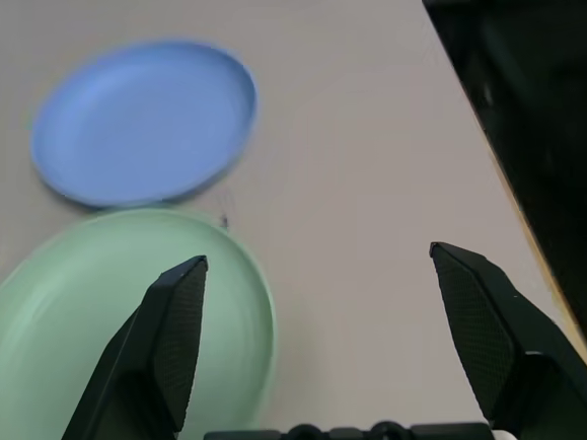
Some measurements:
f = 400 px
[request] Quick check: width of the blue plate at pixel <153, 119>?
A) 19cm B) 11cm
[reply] A
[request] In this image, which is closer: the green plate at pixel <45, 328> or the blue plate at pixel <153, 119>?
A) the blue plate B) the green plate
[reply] B
